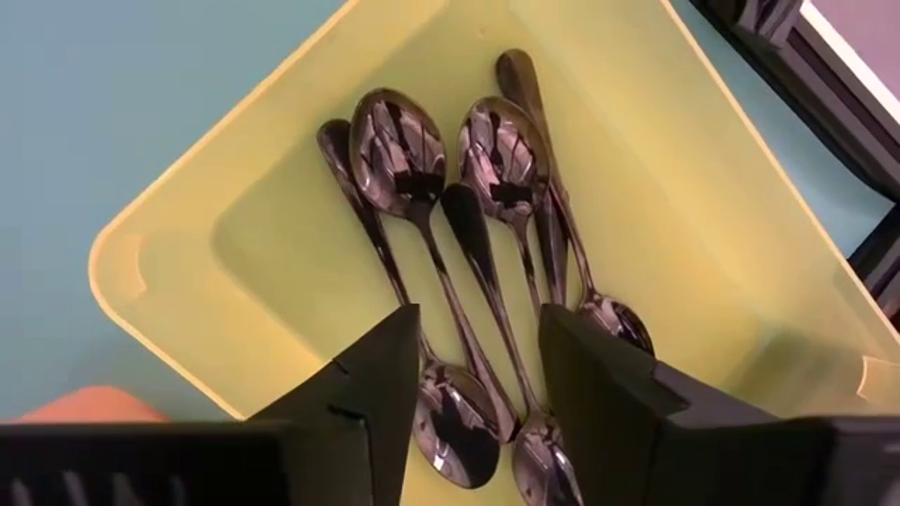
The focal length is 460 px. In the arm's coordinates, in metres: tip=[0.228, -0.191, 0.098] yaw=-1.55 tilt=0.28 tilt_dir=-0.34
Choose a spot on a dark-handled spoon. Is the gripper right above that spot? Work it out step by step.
Dark-handled spoon: at (601, 308)
Going straight down, the gripper lands at: (449, 271)
Offset right in the image ≈ 0.072 m
Offset up in the image ≈ -0.018 m
Image right, in the arm's axes = (cos(yaw), sin(yaw)) = (cos(-1.55), sin(-1.55)) = (0.021, -1.000)
Image up, in the arm's axes = (-sin(yaw), cos(yaw)) = (1.000, 0.021)
Move = offset right · image right + offset up · image up = 0.072 · (0.021, -1.000) + (-0.018) · (1.000, 0.021) = (-0.016, -0.072) m
Target = tip + move = (0.228, -0.191) + (-0.016, -0.072) = (0.212, -0.263) m
Distance to move = √((-0.016)² + (-0.072)²) = 0.074 m
Lined up (within 0.02 m)? 0.074 ≥ 0.02, so no
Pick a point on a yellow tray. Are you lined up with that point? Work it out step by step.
Yellow tray: at (239, 280)
Going straight down, the gripper lands at: (449, 271)
Offset right in the image ≈ -0.091 m
Offset up in the image ≈ -0.002 m
Image right, in the arm's axes = (cos(yaw), sin(yaw)) = (cos(-1.55), sin(-1.55)) = (0.021, -1.000)
Image up, in the arm's axes = (-sin(yaw), cos(yaw)) = (1.000, 0.021)
Move = offset right · image right + offset up · image up = -0.091 · (0.021, -1.000) + (-0.002) · (1.000, 0.021) = (-0.004, 0.091) m
Target = tip + move = (0.228, -0.191) + (-0.004, 0.091) = (0.224, -0.100) m
Distance to move = √((-0.004)² + 0.091²) = 0.091 m
Lined up (within 0.02 m)? 0.091 ≥ 0.02, so no
